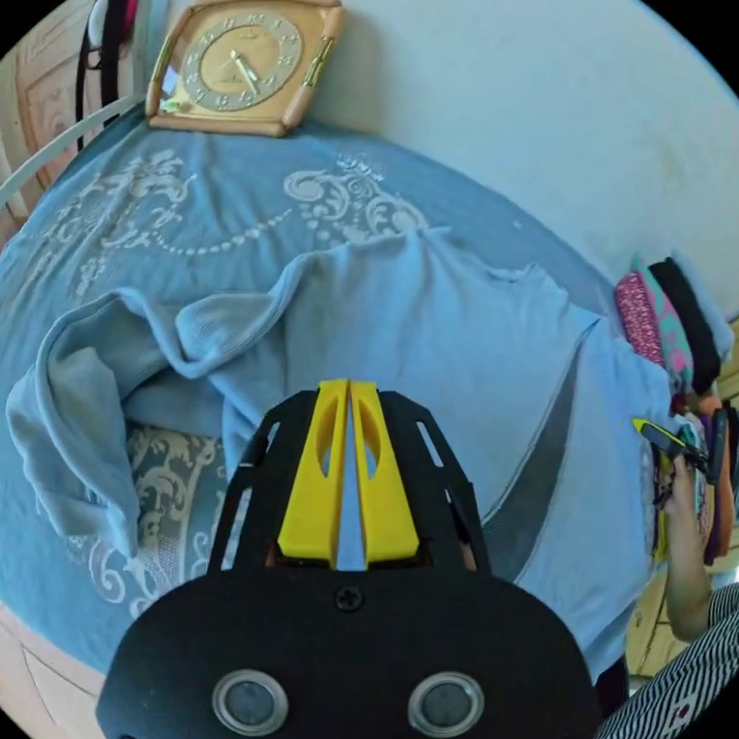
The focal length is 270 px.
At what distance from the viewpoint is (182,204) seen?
347 mm

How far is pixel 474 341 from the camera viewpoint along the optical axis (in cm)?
41.2

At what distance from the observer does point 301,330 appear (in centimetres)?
32.2

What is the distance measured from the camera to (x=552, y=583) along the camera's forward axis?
0.957ft

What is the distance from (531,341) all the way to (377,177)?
0.476 meters

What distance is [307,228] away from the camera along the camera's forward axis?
403mm

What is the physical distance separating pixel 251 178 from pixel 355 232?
23.7 cm

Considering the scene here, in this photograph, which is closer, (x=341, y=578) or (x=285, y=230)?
(x=341, y=578)

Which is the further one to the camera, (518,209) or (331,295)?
(518,209)

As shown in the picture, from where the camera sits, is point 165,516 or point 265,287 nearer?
point 165,516

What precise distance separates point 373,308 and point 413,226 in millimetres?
244

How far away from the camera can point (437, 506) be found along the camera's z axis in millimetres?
70

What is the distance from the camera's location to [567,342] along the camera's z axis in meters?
0.518

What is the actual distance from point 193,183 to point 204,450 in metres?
0.478

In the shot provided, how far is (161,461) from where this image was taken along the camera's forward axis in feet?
0.696

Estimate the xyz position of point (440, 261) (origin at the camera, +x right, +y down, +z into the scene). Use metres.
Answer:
(0.127, -0.191, 0.458)

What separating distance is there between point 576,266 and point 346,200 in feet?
2.695

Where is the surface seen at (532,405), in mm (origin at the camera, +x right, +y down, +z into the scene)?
(271, 55, 406)

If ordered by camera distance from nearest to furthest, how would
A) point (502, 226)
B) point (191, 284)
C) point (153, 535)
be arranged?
point (153, 535)
point (191, 284)
point (502, 226)

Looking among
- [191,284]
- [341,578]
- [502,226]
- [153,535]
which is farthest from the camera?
[502,226]

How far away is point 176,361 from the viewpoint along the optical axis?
0.672ft

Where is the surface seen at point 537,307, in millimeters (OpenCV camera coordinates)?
(362, -139, 523)

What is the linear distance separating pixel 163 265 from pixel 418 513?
419mm
